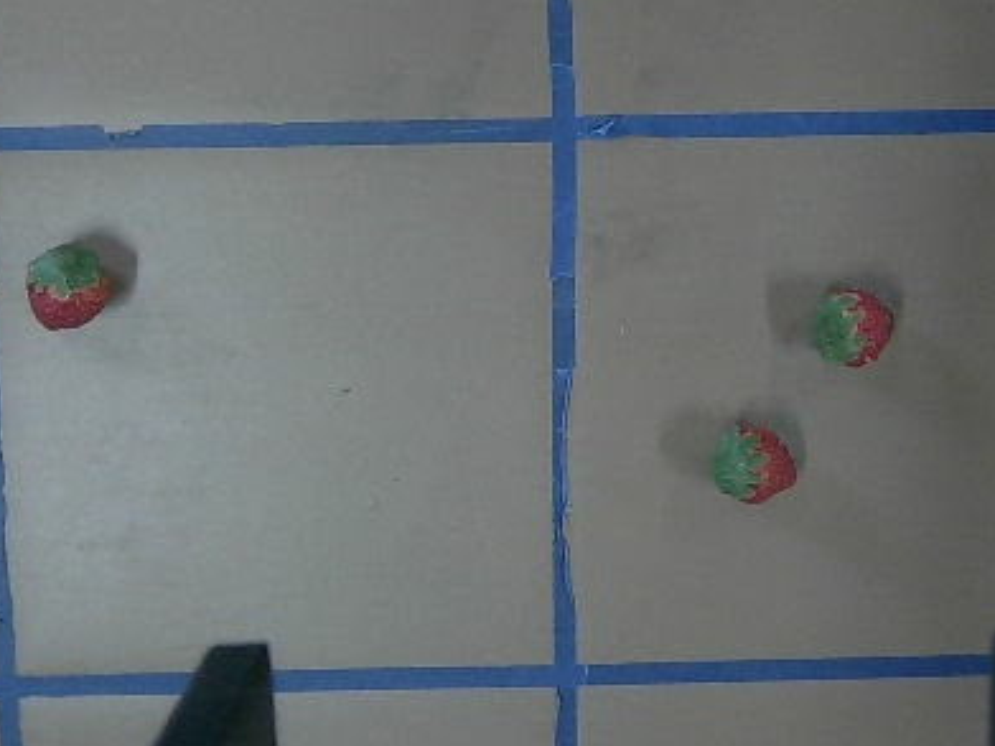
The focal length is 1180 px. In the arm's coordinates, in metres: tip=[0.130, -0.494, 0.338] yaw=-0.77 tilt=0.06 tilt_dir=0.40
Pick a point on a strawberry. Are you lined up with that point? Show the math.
Strawberry: pixel (69, 288)
Spot straight below the gripper: (554, 337)
Error right in the picture ~ -0.191 m
Error up in the picture ~ 0.029 m
Picture right, in the arm's axes = (cos(yaw), sin(yaw)) = (cos(-0.77), sin(-0.77)) = (0.718, -0.696)
Picture up, in the arm's axes = (-sin(yaw), cos(yaw)) = (0.696, 0.718)
Move = error right * picture right + error up * picture up = -0.191 * (0.718, -0.696) + 0.029 * (0.696, 0.718) = (-0.117, 0.154) m
Goal = tip + move = (0.130, -0.494) + (-0.117, 0.154) = (0.013, -0.340) m
Distance to move = sqrt((-0.117)**2 + 0.154**2) = 0.193 m
Lined up (within 0.02 m)? 0.193 >= 0.02, so no
